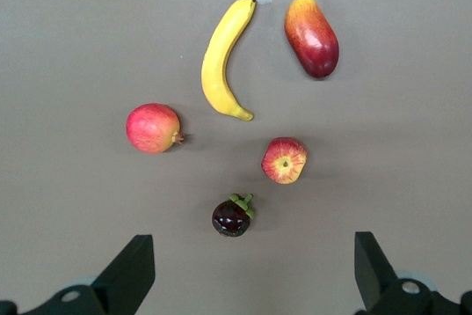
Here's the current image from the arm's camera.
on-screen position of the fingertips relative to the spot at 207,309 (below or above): above
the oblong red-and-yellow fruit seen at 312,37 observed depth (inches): 18.8
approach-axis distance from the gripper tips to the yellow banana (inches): 14.1
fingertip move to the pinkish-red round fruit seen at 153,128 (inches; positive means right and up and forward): -6.8, 0.4, 13.2
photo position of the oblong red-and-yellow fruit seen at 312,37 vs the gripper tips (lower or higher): higher
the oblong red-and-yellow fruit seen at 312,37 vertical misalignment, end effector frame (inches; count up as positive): 5.5
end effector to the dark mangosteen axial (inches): 14.1
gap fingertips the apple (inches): 13.4
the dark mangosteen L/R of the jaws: left
